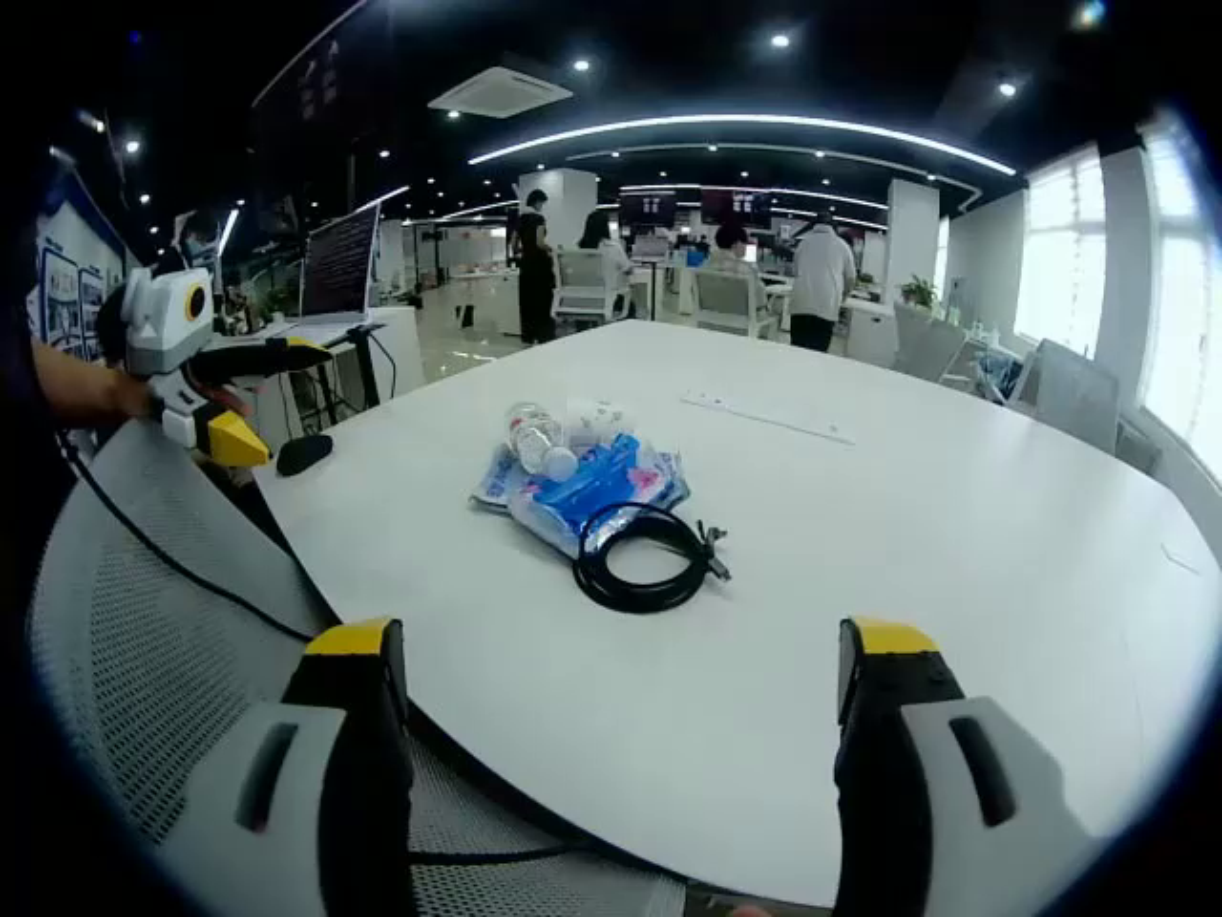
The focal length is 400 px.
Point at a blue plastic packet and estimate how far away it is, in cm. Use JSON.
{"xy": [617, 472], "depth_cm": 38.0}
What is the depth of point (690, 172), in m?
5.14
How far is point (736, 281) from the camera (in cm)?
238.2
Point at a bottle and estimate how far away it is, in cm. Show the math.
Position in the image: (537, 438)
Endpoints: (517, 458), (559, 428)
Span in pixels = √((559 − 517)² + (458 − 428)²) = 52 px
Physical span ≈ 5.8 cm
Depth = focal length × physical span ÷ span in pixels = 400 × 5.8 ÷ 52 = 44.6 cm
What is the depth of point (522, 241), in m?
3.46
